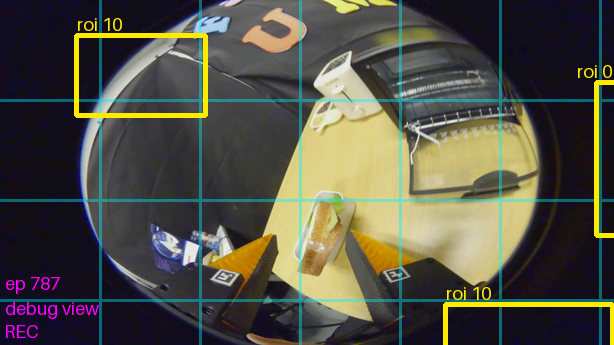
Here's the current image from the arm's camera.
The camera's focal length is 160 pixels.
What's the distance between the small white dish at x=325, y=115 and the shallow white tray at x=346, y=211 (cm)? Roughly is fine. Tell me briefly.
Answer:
Straight line: 40 cm.
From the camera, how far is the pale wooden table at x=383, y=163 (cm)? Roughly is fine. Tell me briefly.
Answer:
Approximately 30 cm.
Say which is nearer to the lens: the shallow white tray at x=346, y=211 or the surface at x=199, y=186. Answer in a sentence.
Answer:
The nearer one is the shallow white tray at x=346, y=211.
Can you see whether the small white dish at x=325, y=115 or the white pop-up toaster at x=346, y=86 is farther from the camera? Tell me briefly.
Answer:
the small white dish
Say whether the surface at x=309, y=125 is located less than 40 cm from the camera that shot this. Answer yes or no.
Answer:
no
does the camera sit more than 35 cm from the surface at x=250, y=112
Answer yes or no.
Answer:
yes
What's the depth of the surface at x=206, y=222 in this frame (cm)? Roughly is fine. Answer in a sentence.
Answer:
It's about 72 cm away.
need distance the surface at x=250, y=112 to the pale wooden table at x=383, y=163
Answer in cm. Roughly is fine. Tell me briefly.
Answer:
74 cm
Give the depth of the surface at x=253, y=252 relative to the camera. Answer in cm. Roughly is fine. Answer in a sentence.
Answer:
It's about 10 cm away.
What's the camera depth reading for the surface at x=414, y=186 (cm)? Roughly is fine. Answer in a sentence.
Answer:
It's roughly 23 cm from the lens.
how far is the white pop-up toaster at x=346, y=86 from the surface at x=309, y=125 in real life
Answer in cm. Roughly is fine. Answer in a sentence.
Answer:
That's roughly 34 cm.
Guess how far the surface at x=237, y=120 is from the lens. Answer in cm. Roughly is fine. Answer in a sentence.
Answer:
Its depth is about 71 cm.
